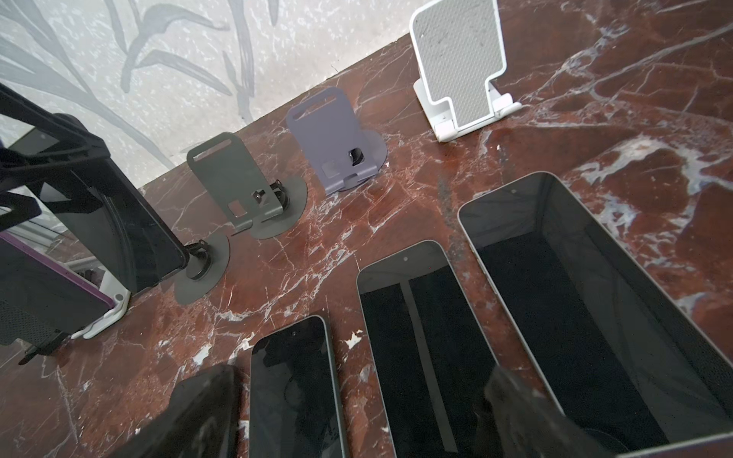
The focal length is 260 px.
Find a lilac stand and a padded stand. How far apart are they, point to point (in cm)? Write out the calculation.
Lilac stand: pixel (329, 134), depth ≈ 23.5 cm
Padded stand: pixel (460, 59), depth ≈ 21.5 cm
Offset in the image plane ≈ 12.3 cm
Depth offset = 23.5 - 21.5 = 2.0 cm
Total distance = √(offset in the image plane² + depth offset²) = √(12.3² + 2.0²) = 12.5 cm
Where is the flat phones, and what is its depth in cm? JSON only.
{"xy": [420, 348], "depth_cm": 16.7}
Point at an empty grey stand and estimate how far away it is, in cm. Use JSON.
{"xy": [234, 174], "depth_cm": 24.1}
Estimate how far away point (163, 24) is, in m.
0.382
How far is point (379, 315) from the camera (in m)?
0.187
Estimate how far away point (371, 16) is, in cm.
40.8
